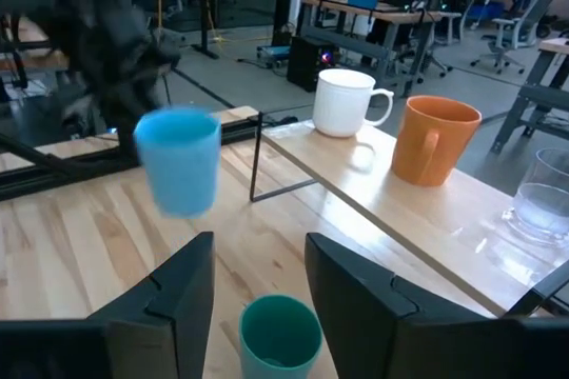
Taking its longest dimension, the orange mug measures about 12.1cm.
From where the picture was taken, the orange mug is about 40.1cm away.
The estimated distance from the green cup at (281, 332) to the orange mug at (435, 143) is 28.1cm.
